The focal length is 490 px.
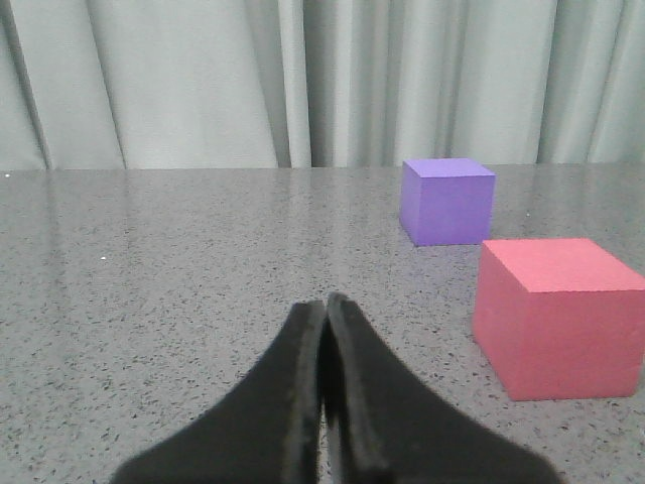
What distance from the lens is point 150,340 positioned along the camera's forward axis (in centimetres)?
28.6

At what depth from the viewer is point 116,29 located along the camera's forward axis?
0.60m

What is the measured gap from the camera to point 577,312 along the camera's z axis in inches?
8.75

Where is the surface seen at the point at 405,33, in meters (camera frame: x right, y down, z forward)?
(0.104, -0.236, 0.631)

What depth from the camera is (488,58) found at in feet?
2.10

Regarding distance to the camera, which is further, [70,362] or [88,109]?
[88,109]

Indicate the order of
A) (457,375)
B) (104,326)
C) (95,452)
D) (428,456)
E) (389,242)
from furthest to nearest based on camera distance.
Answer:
(389,242)
(104,326)
(457,375)
(95,452)
(428,456)

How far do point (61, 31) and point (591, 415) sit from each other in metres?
0.64

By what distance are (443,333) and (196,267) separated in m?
0.19

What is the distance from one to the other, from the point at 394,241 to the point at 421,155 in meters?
0.28

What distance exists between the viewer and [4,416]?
22.9cm

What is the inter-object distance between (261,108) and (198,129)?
0.09 m

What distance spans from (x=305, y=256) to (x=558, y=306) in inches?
8.21

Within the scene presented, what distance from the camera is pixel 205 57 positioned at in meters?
0.61

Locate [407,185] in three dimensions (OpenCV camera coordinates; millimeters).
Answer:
(74, -30, 436)

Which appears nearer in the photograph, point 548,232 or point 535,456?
point 535,456

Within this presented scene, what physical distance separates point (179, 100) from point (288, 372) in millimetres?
600

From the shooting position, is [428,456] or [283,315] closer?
[428,456]

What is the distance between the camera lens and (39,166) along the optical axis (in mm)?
645

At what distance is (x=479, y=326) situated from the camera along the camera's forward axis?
11.05 inches

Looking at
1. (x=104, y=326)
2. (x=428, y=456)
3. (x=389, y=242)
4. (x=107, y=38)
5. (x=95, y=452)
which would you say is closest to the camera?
(x=428, y=456)

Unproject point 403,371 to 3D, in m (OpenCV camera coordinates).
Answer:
(0.014, 0.026, 0.084)

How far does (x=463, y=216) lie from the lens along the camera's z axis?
1.325ft
